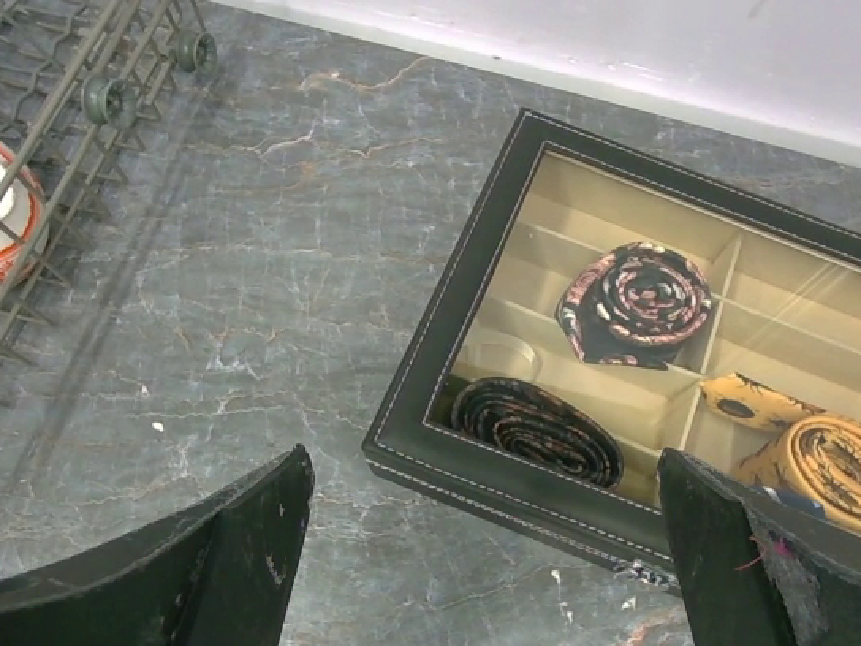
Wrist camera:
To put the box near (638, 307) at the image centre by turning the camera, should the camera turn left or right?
right
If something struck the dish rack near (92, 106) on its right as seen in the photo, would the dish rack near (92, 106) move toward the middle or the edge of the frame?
the edge
